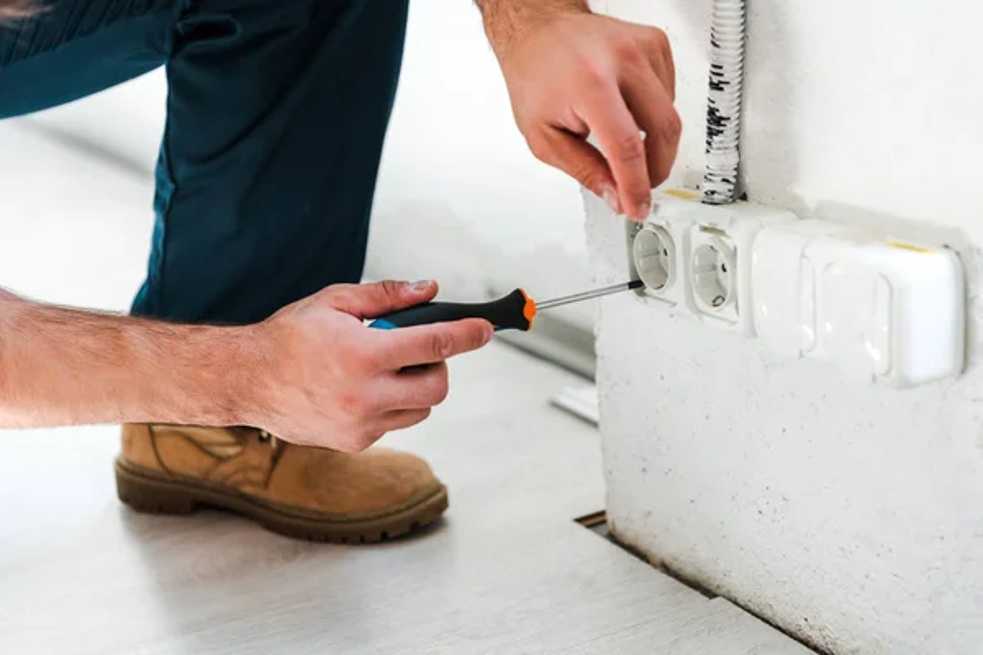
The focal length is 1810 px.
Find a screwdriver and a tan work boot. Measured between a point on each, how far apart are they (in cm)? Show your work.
Screwdriver: pixel (493, 310), depth ≈ 120.2 cm
Tan work boot: pixel (277, 483), depth ≈ 154.2 cm
Gap across the image ≈ 23.4 cm
Depth gap = 154.2 - 120.2 = 34.0 cm
Distance = sqrt(gap across the image^2 + depth gap^2) = sqrt(23.4^2 + 34.0^2) = 41.3 cm
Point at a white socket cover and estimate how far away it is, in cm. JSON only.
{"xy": [860, 302], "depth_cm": 111.4}
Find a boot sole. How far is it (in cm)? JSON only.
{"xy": [267, 513], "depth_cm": 154.3}
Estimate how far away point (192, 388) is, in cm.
120.3
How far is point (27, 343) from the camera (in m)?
1.202
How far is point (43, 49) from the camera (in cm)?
146.2
